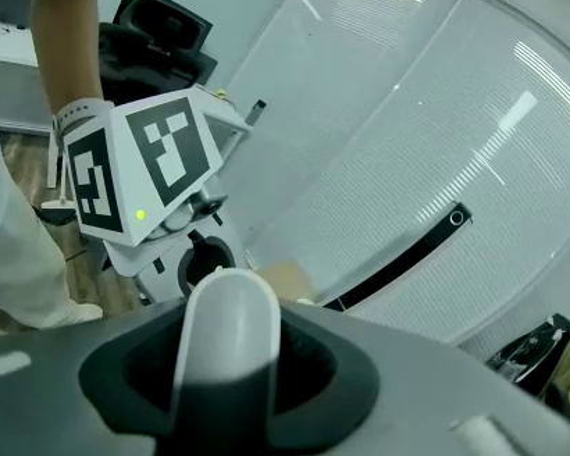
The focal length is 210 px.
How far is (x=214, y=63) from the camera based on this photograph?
121.1cm

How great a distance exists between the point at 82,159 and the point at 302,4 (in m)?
1.904

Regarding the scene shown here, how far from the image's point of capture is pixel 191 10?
83.3 cm

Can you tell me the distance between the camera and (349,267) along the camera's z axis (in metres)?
1.226

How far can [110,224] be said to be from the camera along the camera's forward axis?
7.9 centimetres

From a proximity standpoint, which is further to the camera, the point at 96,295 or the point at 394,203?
the point at 394,203

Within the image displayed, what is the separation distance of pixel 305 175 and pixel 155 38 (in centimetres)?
107.1

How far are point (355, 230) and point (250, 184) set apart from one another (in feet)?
2.547

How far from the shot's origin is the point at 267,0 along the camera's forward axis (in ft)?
3.481

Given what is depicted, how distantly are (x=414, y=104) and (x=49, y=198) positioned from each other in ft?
6.584

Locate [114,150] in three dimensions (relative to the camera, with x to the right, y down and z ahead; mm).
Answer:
(-70, -31, 65)

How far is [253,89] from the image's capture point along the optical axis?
1.377 m

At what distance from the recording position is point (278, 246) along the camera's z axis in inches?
56.69

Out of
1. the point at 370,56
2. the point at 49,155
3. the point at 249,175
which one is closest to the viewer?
the point at 49,155

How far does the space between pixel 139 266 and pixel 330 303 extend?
0.948m

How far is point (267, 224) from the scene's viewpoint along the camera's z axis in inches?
57.76

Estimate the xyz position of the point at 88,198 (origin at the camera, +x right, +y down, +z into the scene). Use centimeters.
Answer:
(-10.3, -1.2, 7.9)

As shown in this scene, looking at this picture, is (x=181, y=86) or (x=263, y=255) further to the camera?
(x=263, y=255)

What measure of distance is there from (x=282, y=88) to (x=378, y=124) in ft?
2.267

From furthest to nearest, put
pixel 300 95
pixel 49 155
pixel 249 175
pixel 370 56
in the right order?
pixel 249 175 > pixel 300 95 > pixel 370 56 > pixel 49 155

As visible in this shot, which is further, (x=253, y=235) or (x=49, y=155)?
(x=253, y=235)

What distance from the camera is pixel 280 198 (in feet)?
4.574

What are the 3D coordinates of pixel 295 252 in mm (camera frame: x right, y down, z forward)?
(68, 156, 1386)
